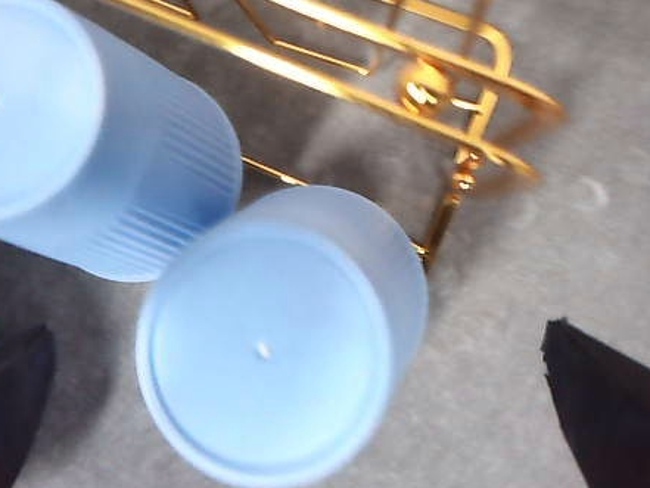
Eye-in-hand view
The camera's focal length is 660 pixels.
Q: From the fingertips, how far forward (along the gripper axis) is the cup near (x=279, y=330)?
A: 1.7 centimetres
